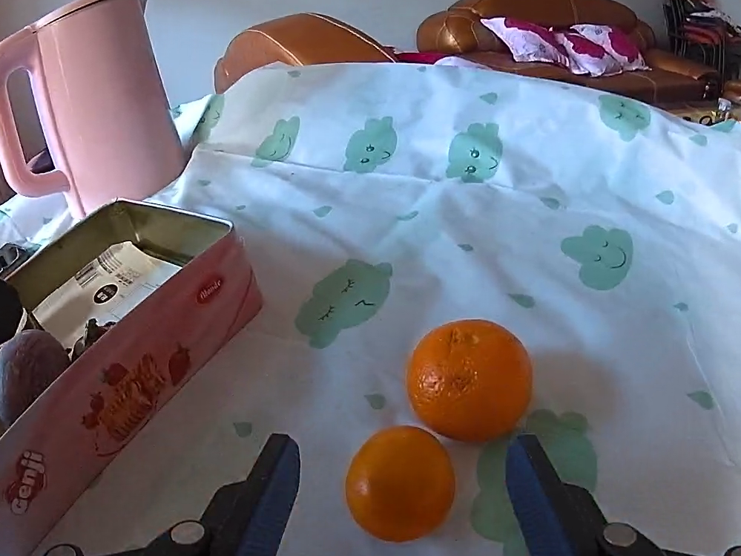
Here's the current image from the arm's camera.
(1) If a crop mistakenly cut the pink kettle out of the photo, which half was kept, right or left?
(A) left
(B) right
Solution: (B) right
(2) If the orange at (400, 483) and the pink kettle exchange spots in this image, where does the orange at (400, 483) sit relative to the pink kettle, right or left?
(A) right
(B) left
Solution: (B) left
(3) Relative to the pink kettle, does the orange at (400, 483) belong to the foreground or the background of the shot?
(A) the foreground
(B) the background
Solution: (A) the foreground
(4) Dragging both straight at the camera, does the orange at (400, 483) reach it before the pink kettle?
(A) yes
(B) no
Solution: (A) yes
